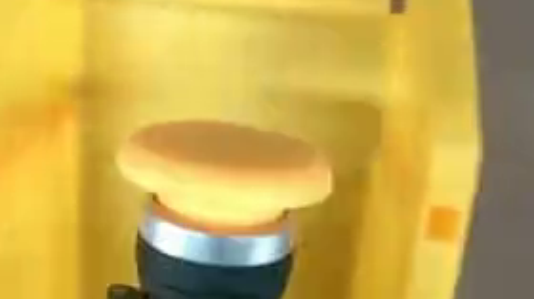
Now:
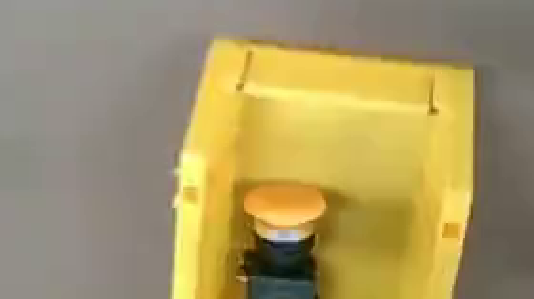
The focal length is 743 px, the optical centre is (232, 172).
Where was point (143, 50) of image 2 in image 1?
out of view
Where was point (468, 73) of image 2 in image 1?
out of view
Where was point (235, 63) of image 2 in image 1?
out of view
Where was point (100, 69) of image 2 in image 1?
out of view
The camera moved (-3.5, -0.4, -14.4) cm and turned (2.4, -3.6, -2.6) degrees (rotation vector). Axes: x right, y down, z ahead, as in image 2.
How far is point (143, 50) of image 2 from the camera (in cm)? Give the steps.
In image 1: out of view, so can't triangulate
Depth by eye ≈ 36.4 cm
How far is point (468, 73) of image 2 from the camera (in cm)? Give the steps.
In image 1: out of view, so can't triangulate
Depth by eye ≈ 34.0 cm
